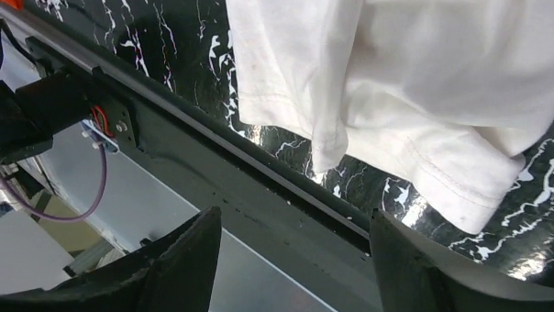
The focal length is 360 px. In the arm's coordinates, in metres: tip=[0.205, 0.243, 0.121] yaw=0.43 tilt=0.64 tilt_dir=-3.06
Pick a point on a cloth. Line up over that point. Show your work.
Cloth: at (423, 61)
Where the gripper would land: (375, 130)
Gap right in the image ≈ 0.019 m
Gap up in the image ≈ 0.043 m
Image right, in the arm's axes = (cos(yaw), sin(yaw)) = (cos(0.43), sin(0.43)) = (0.909, 0.417)
Image up, in the arm's axes = (-sin(yaw), cos(yaw)) = (-0.417, 0.909)
Move = gap right × image right + gap up × image up = 0.019 × (0.909, 0.417) + 0.043 × (-0.417, 0.909) = (-0.001, 0.047) m
Goal = tip + move = (0.205, 0.243) + (-0.001, 0.047) = (0.204, 0.290) m
Distance to move = √((-0.001)² + 0.047²) = 0.047 m
Lined up to begin with (within 0.02 m)? 0.047 ≥ 0.02, so no
